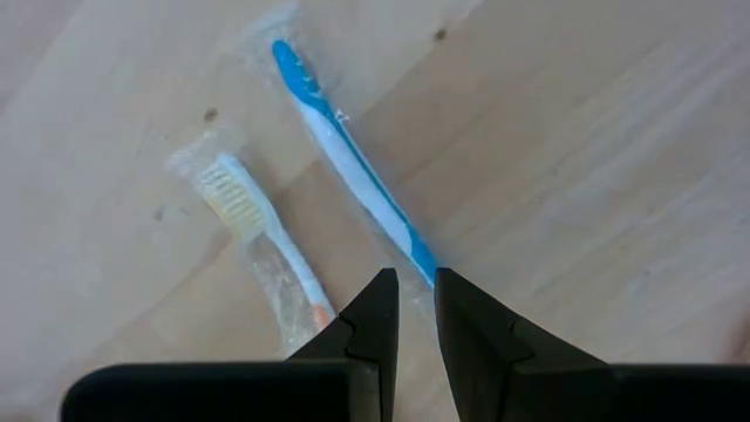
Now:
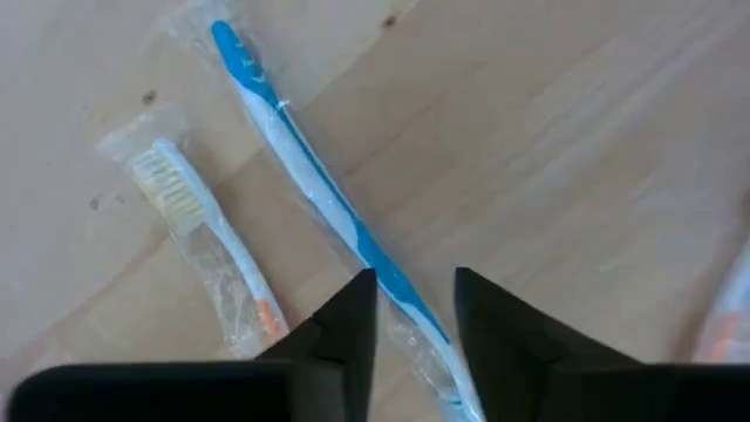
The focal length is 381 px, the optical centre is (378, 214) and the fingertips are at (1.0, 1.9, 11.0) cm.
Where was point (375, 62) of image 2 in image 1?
[427, 74]
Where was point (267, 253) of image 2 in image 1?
[323, 260]
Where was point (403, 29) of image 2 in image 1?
[454, 42]
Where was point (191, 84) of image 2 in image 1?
[251, 102]
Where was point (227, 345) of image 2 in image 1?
[285, 347]
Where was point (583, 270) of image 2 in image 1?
[629, 273]
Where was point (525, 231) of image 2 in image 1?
[571, 236]
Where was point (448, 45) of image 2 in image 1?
[497, 55]
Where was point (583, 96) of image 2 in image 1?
[631, 102]
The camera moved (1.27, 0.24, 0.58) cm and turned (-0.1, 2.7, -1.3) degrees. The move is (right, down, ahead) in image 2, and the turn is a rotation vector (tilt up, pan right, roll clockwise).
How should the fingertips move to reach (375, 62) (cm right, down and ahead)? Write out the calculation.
Same point in image 1: (427, 74)
Lens distortion: small
Without the rotation = (427, 74) rotated by (0.1, -2.7, 1.3) degrees = (412, 75)
Shift in x = 412 - 375 = 37 px
Pixels from centre = 412 - 378 = 34 px
Depth = (focal length · move right - pixels from centre · move ahead) / shift = (381 · 1.27 - 34 · 0.58) / 37 = (483.87 - 19.72) / 37 = 464.15 / 37 = 12.5 cm
Right of the camera = (x - centre x) · depth / focal length = (375 - 378) · 12.5 / 381 = -0.1 cm
Down from the camera = (y - centre y) · depth / focal length = (62 - 214) · 12.5 / 381 = -5.0 cm
Offset = (right, down, depth) - fingertips = (-0.1, -5.0, 12.5) - (1.0, 1.9, 11.0) = (-1.1, -6.9, 1.5) cm
Is that point where the fingertips would close? no
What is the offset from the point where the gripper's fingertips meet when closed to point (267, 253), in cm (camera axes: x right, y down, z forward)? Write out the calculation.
Same point in image 1: (323, 260)
Lens distortion: small
Without the rotation = (323, 260) rotated by (0.1, -2.7, 1.3) degrees = (304, 258)
Shift in x = 304 - 267 = 37 px
Pixels from centre = 304 - 378 = -74 px
Depth = (focal length · move right - pixels from centre · move ahead) / shift = (381 · 1.27 - (-74) · 0.58) / 37 = (483.87 - (-42.92)) / 37 = 526.79 / 37 = 14.2 cm
Right of the camera = (x - centre x) · depth / focal length = (267 - 378) · 14.2 / 381 = -4.1 cm
Down from the camera = (y - centre y) · depth / focal length = (253 - 214) · 14.2 / 381 = 1.5 cm
Offset = (right, down, depth) - fingertips = (-4.1, 1.5, 14.2) - (1.0, 1.9, 11.0) = (-5.1, -0.4, 3.2) cm
Is that point where the fingertips would close? no
